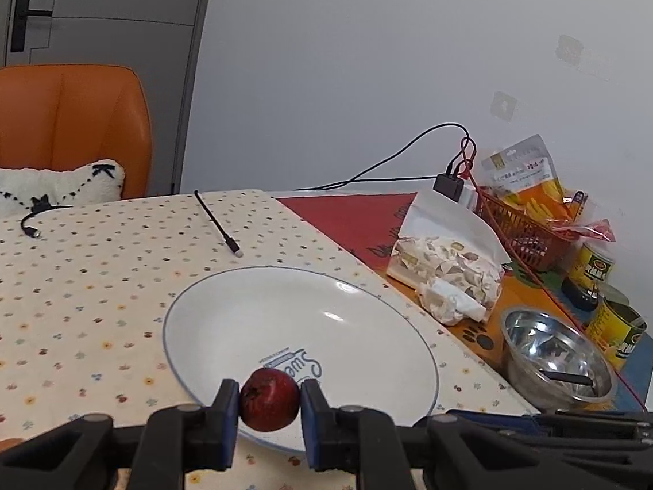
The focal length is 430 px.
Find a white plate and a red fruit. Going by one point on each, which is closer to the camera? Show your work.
White plate: pixel (313, 325), depth ≈ 38.1 cm
Red fruit: pixel (269, 406), depth ≈ 14.4 cm
Compare the depths: 14.4 < 38.1
Closer: red fruit
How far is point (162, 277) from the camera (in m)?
0.414
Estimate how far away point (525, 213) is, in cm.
66.9
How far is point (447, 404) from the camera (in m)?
0.337
